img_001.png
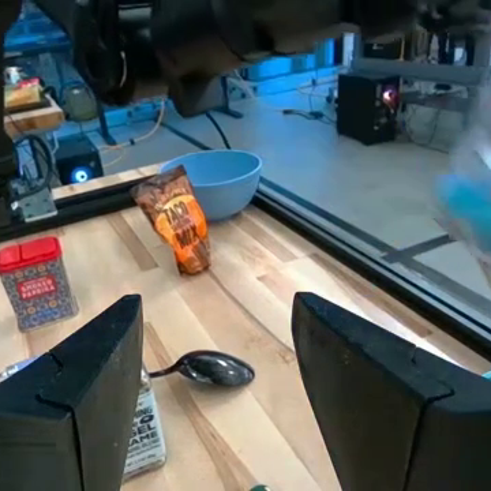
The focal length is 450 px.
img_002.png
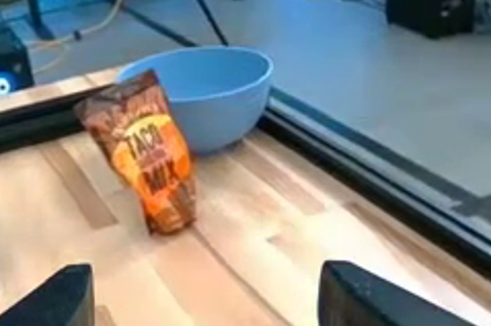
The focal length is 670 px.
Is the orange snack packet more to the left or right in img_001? left
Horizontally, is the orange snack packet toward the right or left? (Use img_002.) left
